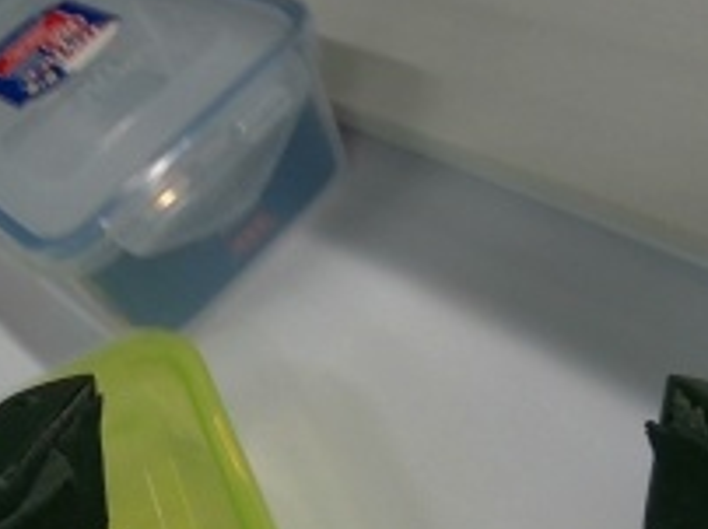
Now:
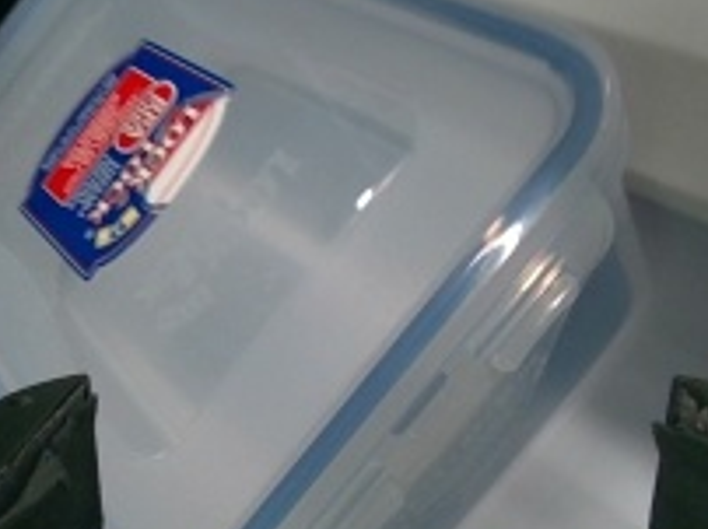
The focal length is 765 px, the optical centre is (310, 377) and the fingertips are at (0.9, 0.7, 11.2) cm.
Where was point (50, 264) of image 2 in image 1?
out of view
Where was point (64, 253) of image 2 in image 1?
[4, 98]
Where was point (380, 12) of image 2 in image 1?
out of view
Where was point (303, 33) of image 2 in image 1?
out of view
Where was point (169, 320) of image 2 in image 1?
[74, 120]
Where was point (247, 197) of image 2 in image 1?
[124, 67]
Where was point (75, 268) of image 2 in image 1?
[11, 104]
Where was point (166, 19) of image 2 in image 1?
out of view
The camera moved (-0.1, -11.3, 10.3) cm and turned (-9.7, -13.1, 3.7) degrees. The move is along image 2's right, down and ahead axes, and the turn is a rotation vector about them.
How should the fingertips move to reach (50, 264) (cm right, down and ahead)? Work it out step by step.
Match in image 1: out of view, so can't triangulate
Depth by eye ≈ 17.2 cm
Right of the camera = (x - centre x) * depth / focal length = (50 - 310) * 17.2 / 765 = -5.8 cm
Down from the camera = (y - centre y) * depth / focal length = (264 - 377) * 17.2 / 765 = -2.5 cm
Offset = (right, down, depth) - fingertips = (-5.8, -2.5, 17.2) - (0.9, 0.7, 11.2) = (-6.7, -3.2, 6.0) cm
If I closed now, would that point be between the fingertips? no
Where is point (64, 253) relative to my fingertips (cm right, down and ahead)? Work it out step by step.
Match in image 1: (4, 98)
Lens distortion: small
Without the rotation = (4, 98) rotated by (9.7, 13.1, -3.7) degrees = (157, -20)
Shift in y = -20 - 253 = -273 px
Pixels from centre = -20 - 377 = -397 px
Depth = (focal length * move down - pixels from centre * move ahead) / shift = (765 * (-11.3) - (-397) * 10.3) / (-273) = (-8644.5 - (-4089.1)) / (-273) = -4555.4 / (-273) = 16.7 cm
Right of the camera = (x - centre x) * depth / focal length = (64 - 310) * 16.7 / 765 = -5.4 cm
Down from the camera = (y - centre y) * depth / focal length = (253 - 377) * 16.7 / 765 = -2.7 cm
Offset = (right, down, depth) - fingertips = (-5.4, -2.7, 16.7) - (0.9, 0.7, 11.2) = (-6.3, -3.4, 5.5) cm
If I closed now, would that point be between the fingertips? no
